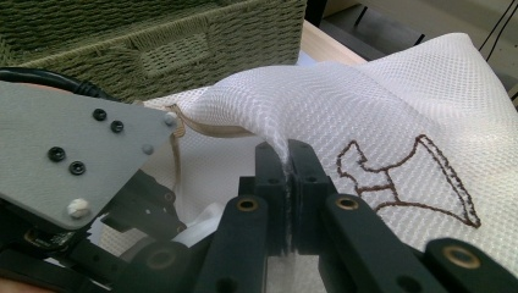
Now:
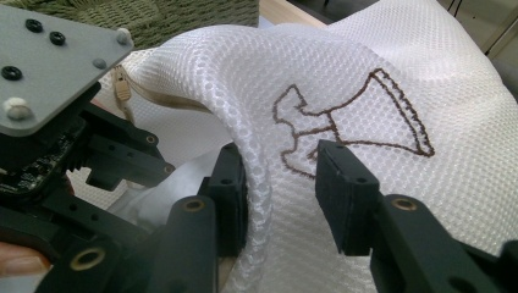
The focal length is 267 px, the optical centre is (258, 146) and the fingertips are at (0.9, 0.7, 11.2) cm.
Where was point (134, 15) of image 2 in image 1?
[189, 53]
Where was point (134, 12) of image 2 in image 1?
[189, 50]
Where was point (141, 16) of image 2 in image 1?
[193, 54]
